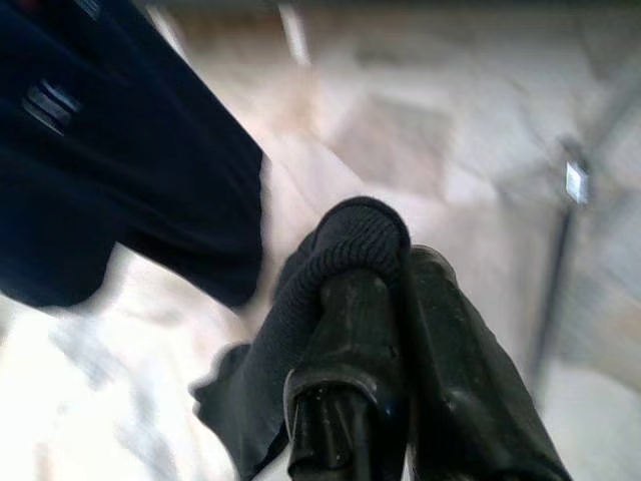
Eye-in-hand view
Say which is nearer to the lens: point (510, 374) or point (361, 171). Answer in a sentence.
Of the two, point (510, 374) and point (361, 171), the one nearest the camera is point (510, 374).
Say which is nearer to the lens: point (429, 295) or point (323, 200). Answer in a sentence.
Of the two, point (429, 295) and point (323, 200), the one nearest the camera is point (429, 295).
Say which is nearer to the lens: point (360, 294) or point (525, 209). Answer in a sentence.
Of the two, point (360, 294) and point (525, 209), the one nearest the camera is point (360, 294).
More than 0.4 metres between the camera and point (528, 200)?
Yes.
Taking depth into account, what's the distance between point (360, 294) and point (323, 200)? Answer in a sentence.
The 3D distance between point (360, 294) and point (323, 200) comes to 0.815 metres.
